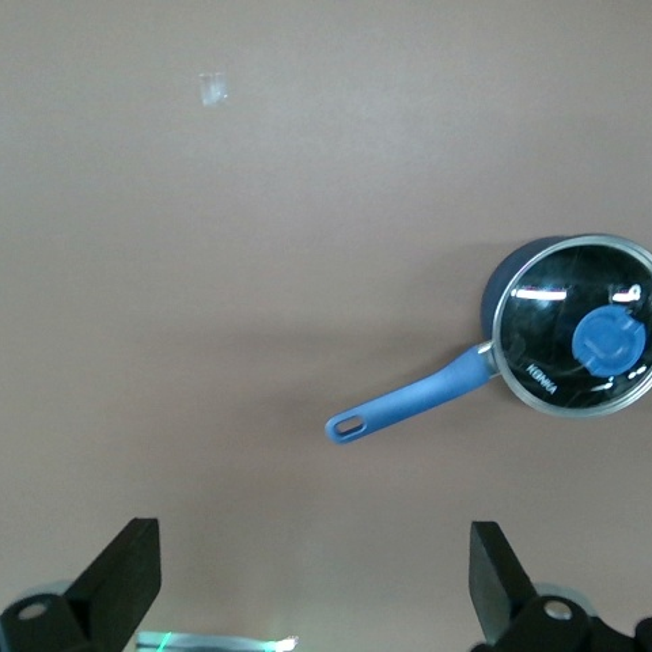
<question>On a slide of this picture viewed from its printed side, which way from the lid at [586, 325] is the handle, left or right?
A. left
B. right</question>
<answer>A.</answer>
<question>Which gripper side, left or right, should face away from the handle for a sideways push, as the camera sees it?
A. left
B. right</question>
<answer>A.</answer>
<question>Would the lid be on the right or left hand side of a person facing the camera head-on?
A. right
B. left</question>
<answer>B.</answer>
